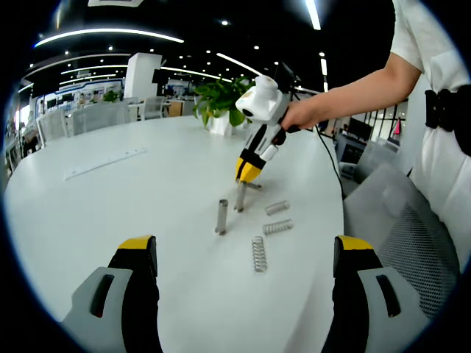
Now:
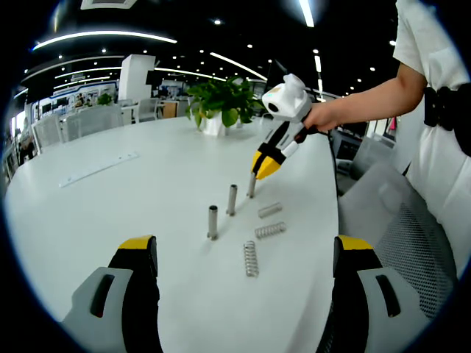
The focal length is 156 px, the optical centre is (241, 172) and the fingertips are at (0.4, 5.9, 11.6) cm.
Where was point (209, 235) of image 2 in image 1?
[217, 230]
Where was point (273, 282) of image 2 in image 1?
[280, 278]
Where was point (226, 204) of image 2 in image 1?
[234, 200]
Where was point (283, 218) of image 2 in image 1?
[290, 216]
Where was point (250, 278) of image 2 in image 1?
[258, 273]
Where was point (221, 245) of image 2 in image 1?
[228, 240]
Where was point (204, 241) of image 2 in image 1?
[212, 236]
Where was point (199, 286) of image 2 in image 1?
[206, 282]
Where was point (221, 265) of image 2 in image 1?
[229, 261]
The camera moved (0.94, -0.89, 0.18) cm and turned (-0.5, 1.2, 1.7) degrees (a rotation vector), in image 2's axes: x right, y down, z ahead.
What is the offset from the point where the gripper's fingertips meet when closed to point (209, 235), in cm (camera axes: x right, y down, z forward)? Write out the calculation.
Match in image 1: (217, 230)
Lens distortion: small
With the camera's turn undone = (217, 230) rotated by (0.5, -1.2, -1.7) degrees = (215, 229)
Disparity in x = 215 - 209 = 6 px, too small to triangulate
Depth ≈ 21.2 cm
Right of the camera ≈ -4.7 cm
Down from the camera ≈ 9.2 cm
Offset = (right, down, depth) - fingertips = (-4.7, 9.2, 21.2) - (0.4, 5.9, 11.6) = (-5.1, 3.3, 9.6) cm
Would closing now pinch that exact spot? no
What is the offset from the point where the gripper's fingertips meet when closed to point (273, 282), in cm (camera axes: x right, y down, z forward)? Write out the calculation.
Match in image 1: (280, 278)
Lens distortion: too large to triangulate
Depth ≈ 15.9 cm
Right of the camera ≈ 4.1 cm
Down from the camera ≈ 14.0 cm
Offset = (right, down, depth) - fingertips = (4.1, 14.0, 15.9) - (0.4, 5.9, 11.6) = (3.7, 8.1, 4.3) cm
Would closing now pinch that exact spot? no
